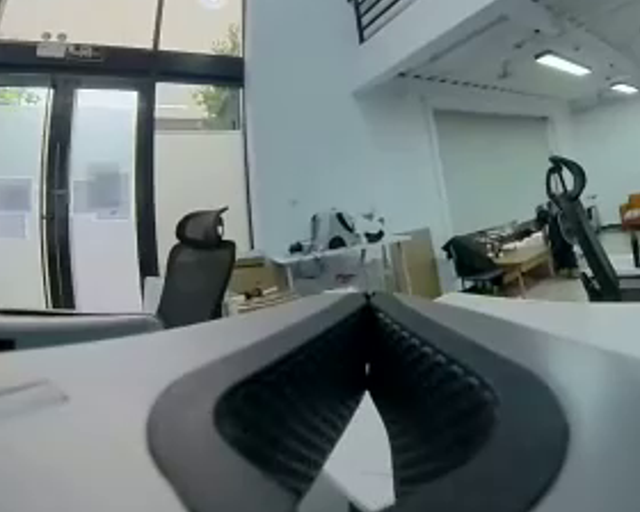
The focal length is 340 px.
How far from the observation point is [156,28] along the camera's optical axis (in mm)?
2753

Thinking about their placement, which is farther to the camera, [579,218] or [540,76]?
[540,76]

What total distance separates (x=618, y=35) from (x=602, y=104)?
7.702 ft

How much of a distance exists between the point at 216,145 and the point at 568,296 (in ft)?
12.713

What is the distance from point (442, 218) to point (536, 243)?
1356mm

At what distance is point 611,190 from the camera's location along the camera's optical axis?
14.986 feet

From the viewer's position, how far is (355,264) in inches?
122.29

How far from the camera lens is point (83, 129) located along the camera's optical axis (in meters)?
2.701

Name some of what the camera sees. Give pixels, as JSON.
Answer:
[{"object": "table", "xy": [618, 325]}]

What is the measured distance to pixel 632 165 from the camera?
4155 mm

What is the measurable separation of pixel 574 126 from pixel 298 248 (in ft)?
17.703

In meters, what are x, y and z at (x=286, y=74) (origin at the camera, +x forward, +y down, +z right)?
(3.118, -1.770, -0.377)

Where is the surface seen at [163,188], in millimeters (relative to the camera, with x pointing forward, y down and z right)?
(3040, -538, -1428)

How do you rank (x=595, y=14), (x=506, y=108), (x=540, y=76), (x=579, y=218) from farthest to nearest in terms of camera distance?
(x=506, y=108), (x=540, y=76), (x=595, y=14), (x=579, y=218)

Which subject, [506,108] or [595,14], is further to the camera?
[506,108]

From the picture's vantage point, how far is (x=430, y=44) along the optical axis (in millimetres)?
2304

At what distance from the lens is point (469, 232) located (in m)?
4.286

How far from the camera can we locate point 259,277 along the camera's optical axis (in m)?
2.810
